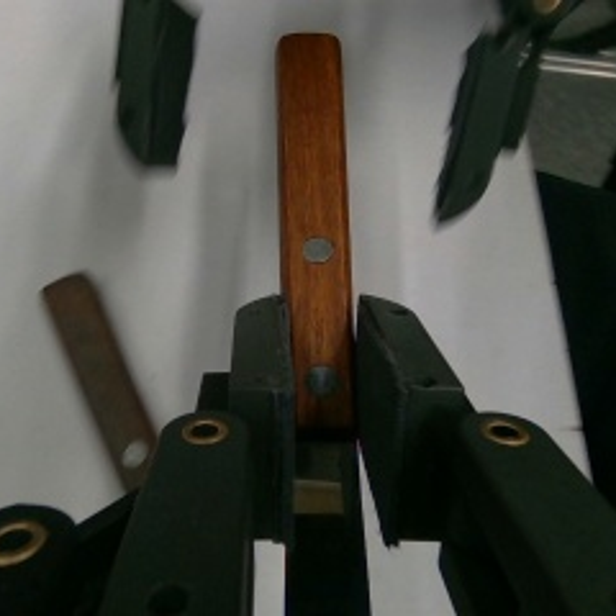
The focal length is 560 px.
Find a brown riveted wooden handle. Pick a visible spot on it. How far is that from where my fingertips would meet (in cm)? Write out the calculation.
Where the fingertips would meet: at (319, 344), depth ~ 11.4 cm
Brown riveted wooden handle: at (314, 278), depth ~ 9.7 cm
Ahead = object depth - fingertip depth = 9.7 - 11.4 = -1.7 cm
Right of the fingertips ~ -0.2 cm
Down from the fingertips ~ -1.3 cm
Straight-line distance = sqrt(ahead**2 + right**2 + down**2) = sqrt((-1.7)**2 + (-0.2)**2 + (-1.3)**2) = 2.1 cm
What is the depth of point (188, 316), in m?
0.179
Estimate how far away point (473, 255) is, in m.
0.195
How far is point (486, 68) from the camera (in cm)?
11.2
